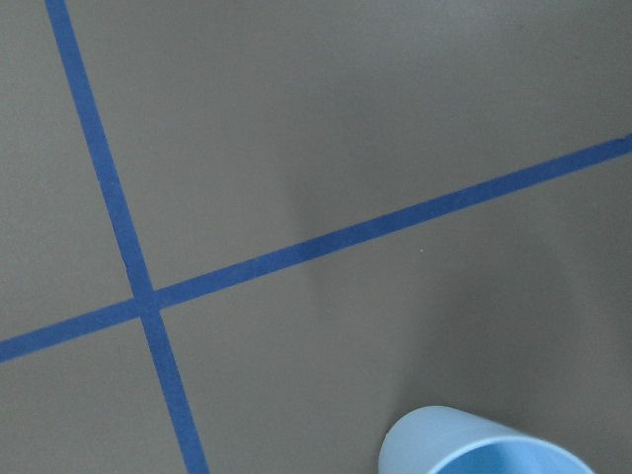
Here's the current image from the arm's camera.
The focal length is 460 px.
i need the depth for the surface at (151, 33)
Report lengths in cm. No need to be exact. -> 24cm.
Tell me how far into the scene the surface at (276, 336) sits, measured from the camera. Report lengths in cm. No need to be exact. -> 23cm.
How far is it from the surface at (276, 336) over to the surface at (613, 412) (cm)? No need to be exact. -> 18cm.
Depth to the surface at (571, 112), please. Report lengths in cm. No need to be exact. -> 25cm.
